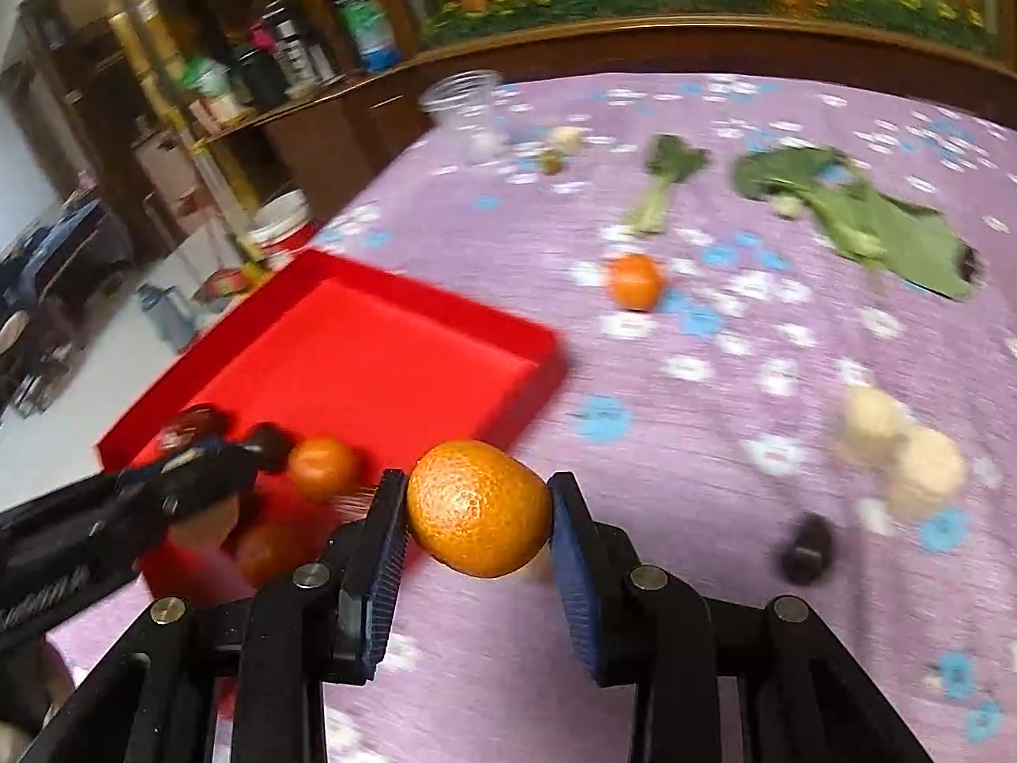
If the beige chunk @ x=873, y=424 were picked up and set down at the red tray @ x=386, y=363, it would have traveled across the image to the left.
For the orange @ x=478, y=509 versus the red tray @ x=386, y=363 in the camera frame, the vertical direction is down.
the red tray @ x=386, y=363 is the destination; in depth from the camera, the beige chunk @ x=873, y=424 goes farther
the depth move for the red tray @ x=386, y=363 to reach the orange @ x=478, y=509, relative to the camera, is closer
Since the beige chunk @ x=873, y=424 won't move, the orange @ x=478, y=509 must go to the right in the image to meet it.
